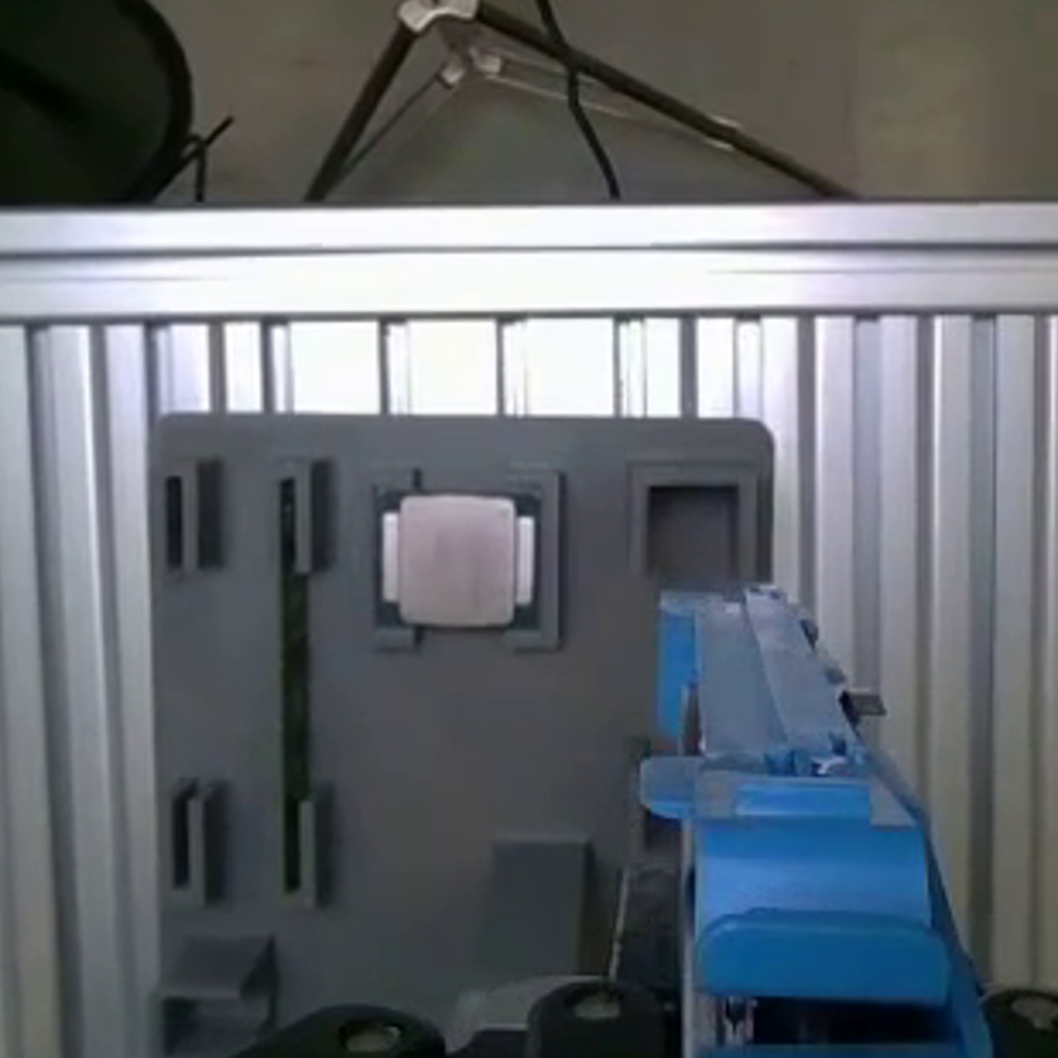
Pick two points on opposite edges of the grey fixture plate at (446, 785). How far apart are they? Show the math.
Real size ≈ 19.5 cm
Edge pixels: (453, 1005), (460, 423)
Size in the image = √((460 − 453)² + (1005 − 423)²) = 582 px
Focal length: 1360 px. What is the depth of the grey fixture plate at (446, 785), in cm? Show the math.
Distance = focal length × real size / size in the image = 1360 × 19.5 / 582 = 45.6 cm
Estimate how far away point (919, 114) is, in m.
1.255
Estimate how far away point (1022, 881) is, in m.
0.470
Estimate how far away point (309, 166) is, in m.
1.235
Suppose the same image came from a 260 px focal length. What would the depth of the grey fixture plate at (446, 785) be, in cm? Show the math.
Distance = focal length × real size / size in the image = 260 × 19.5 / 582 = 8.7 cm
